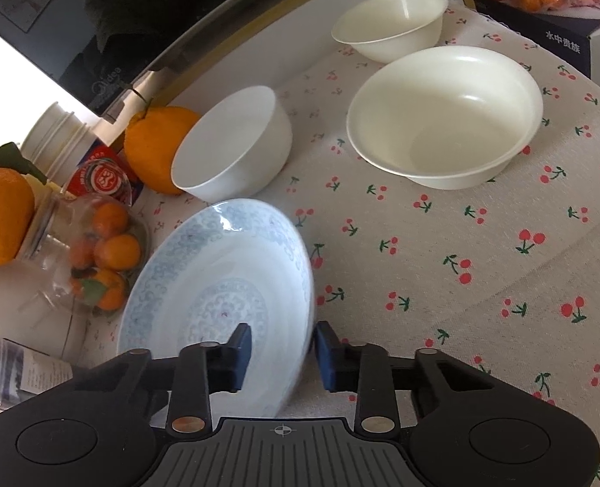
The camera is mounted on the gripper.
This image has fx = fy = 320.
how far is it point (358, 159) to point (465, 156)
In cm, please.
7.6 cm

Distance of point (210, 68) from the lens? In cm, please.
32.0 cm

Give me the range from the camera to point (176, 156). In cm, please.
27.1 cm

